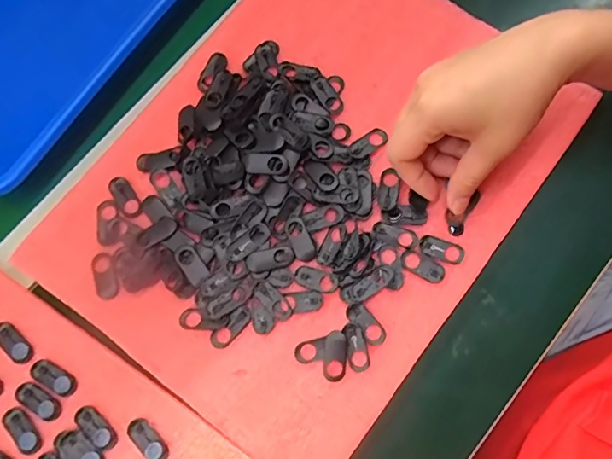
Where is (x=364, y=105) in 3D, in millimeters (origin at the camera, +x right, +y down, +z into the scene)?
(44, -92, 357)

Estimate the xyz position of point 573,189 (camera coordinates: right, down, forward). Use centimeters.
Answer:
(20.2, -3.0, 34.2)

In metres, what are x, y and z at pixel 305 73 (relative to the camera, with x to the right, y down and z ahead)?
(0.000, -0.116, 0.364)

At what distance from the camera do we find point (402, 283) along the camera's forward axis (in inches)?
12.65

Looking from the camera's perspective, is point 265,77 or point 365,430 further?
point 265,77

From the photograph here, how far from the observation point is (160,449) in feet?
1.064

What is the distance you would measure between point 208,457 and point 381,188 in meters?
0.206

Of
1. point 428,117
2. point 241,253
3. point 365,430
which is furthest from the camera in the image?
point 241,253

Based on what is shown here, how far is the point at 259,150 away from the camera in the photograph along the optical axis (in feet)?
1.125

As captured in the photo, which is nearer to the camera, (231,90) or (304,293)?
(304,293)

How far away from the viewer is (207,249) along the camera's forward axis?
13.49 inches

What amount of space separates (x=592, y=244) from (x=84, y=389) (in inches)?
14.36

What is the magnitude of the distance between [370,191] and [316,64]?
11.1 cm

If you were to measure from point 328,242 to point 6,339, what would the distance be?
0.220 meters

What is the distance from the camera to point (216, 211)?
34.7 cm

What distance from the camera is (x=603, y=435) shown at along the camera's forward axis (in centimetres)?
25.5

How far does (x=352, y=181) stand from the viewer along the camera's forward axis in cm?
33.8

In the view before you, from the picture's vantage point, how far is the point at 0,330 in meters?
0.357

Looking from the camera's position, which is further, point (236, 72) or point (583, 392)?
point (236, 72)

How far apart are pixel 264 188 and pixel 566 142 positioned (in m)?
0.218

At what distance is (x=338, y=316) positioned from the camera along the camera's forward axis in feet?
1.059

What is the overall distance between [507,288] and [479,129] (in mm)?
120

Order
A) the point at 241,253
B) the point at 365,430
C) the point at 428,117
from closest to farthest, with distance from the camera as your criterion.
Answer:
the point at 428,117 → the point at 365,430 → the point at 241,253
